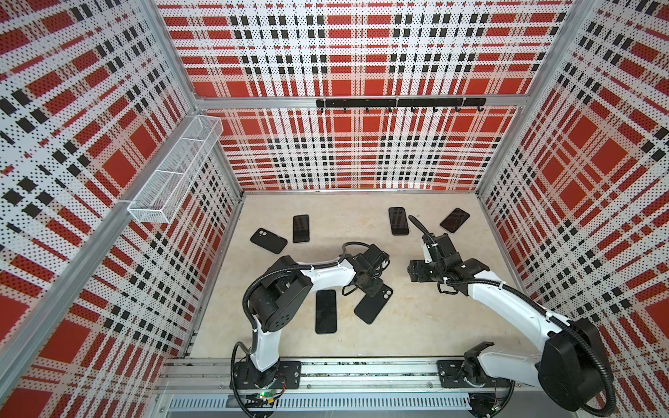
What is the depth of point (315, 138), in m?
1.061
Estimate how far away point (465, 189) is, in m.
1.259
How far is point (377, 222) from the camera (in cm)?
111.6
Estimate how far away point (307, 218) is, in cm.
111.8
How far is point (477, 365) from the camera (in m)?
0.646
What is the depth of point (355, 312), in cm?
86.7
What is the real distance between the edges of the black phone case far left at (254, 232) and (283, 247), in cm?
14.9
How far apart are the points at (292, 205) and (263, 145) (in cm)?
30.3
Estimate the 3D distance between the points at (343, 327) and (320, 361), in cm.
11.9
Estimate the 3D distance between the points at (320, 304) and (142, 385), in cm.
52.1
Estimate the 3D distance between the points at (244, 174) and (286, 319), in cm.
87.4
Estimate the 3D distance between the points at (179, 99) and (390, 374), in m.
1.114
